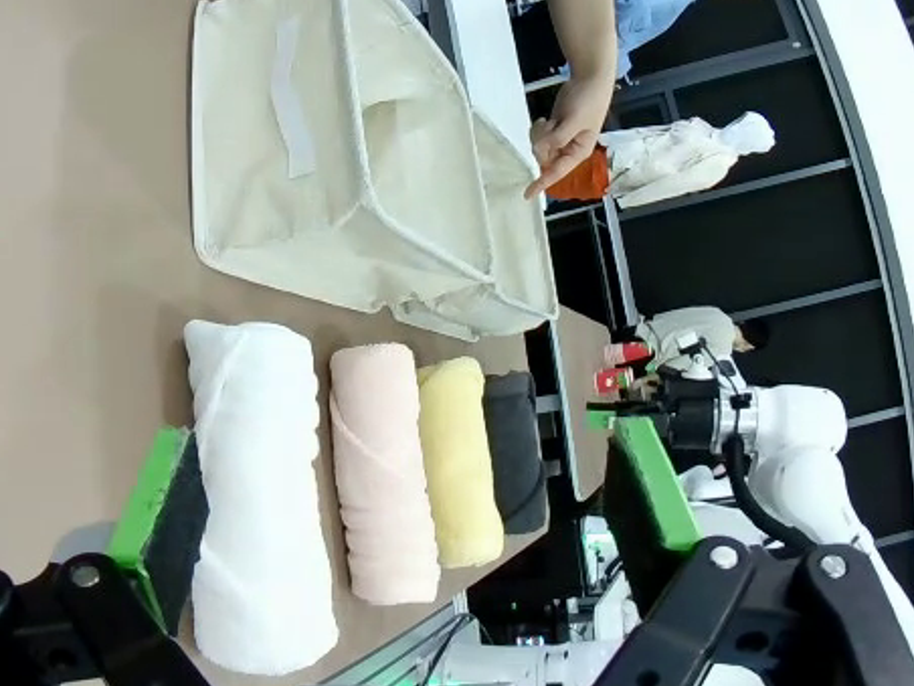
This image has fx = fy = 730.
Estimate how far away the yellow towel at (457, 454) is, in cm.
73.4
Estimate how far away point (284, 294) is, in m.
0.57
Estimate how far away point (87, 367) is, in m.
0.37
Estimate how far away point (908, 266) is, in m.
3.20
